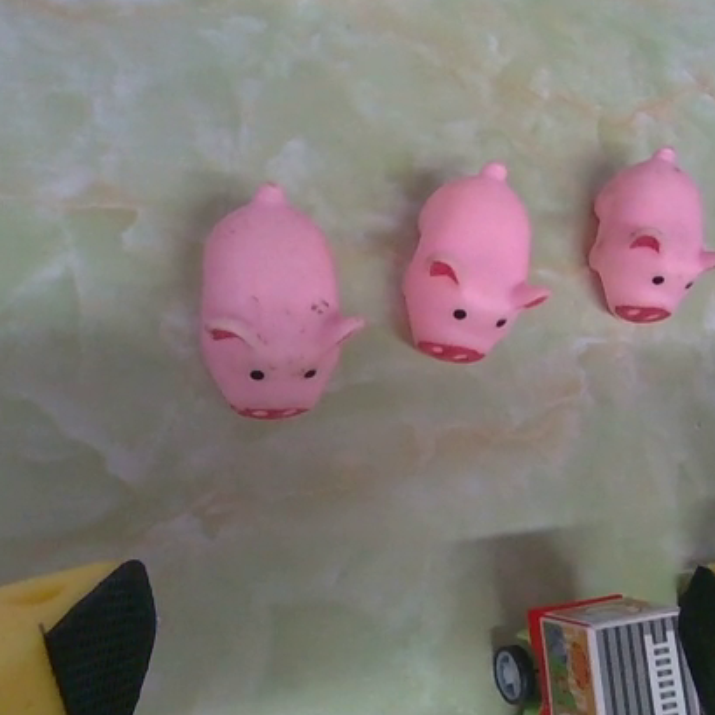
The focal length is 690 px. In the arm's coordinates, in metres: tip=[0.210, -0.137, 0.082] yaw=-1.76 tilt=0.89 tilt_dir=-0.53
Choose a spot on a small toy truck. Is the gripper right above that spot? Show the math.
Small toy truck: at (596, 672)
Where the gripper would land: (303, 556)
Gap right in the picture: about 0.053 m
Gap up in the picture: about -0.021 m
Picture right, in the arm's axes = (cos(yaw), sin(yaw)) = (cos(-1.76), sin(-1.76)) = (-0.188, -0.982)
Picture up, in the arm's axes = (-sin(yaw), cos(yaw)) = (0.982, -0.188)
Move = gap right * picture right + gap up * picture up = 0.053 * (-0.188, -0.982) + (-0.021) * (0.982, -0.188) = (-0.031, -0.048) m
Goal = tip + move = (0.210, -0.137) + (-0.031, -0.048) = (0.179, -0.185) m
Length of the move = sqrt((-0.031)^2 + (-0.048)^2) = 0.057 m
Lined up (within 0.02 m)? 0.057 >= 0.02, so no
